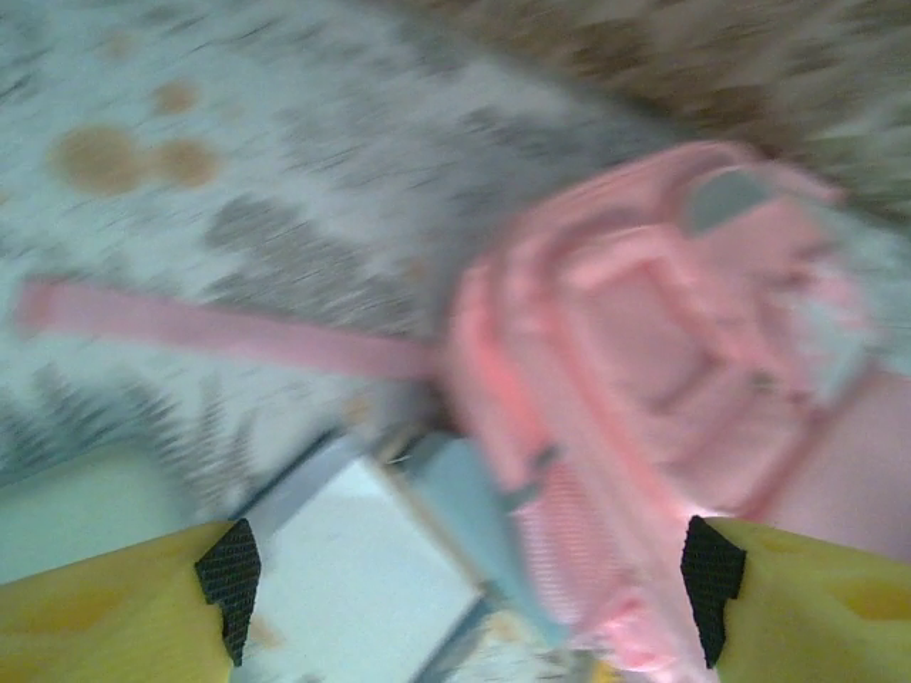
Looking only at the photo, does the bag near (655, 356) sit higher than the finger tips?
Yes.
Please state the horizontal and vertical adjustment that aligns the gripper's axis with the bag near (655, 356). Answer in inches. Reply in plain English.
The in-plane displacement from the gripper axis to the bag near (655, 356) amounts to 4.1in right and 2.6in down.
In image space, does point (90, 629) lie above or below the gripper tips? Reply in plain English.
In the shot, point (90, 629) is below the gripper tips.
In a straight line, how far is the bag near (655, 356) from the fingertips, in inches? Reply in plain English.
The bag near (655, 356) sits 9.2in from the gripper's fingertips.
